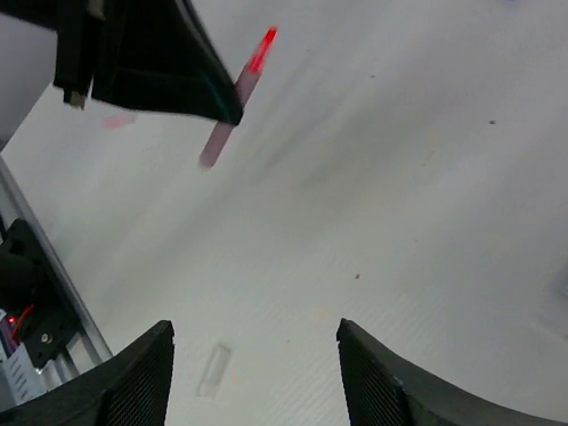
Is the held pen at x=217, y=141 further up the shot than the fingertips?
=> yes
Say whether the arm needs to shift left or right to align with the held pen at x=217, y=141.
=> left
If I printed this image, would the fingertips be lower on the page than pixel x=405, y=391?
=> no
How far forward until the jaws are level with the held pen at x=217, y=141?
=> 18.1 centimeters
